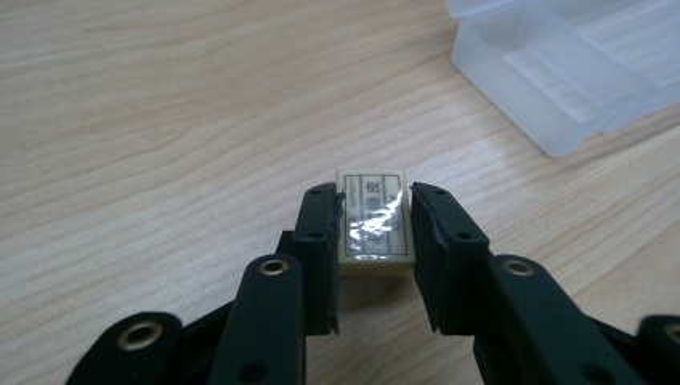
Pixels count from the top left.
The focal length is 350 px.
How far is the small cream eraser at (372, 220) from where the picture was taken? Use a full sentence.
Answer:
The depth of the small cream eraser at (372, 220) is 0.097 meters.
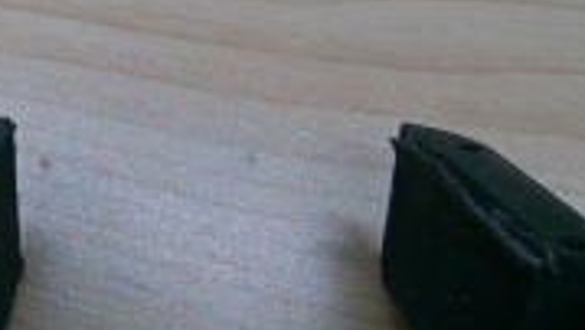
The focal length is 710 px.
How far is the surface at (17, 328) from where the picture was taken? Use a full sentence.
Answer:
The depth of the surface at (17, 328) is 0.098 meters.
